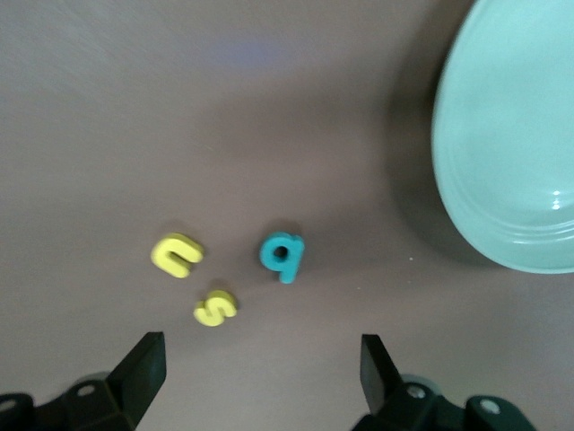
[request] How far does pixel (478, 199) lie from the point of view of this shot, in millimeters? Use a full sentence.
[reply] The camera sees pixel (478, 199) at a depth of 207 millimeters.
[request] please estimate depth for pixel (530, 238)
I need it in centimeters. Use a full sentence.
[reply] The distance from the camera to pixel (530, 238) is 21.7 centimeters.
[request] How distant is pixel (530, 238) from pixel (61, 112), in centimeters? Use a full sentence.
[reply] A straight line from pixel (61, 112) to pixel (530, 238) would be 28.0 centimeters long.
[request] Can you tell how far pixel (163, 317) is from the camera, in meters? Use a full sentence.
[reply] The distance from the camera to pixel (163, 317) is 0.233 meters.
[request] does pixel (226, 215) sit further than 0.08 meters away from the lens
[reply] yes
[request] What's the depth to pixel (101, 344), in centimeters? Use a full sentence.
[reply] The range from the camera to pixel (101, 344) is 23.8 centimeters.
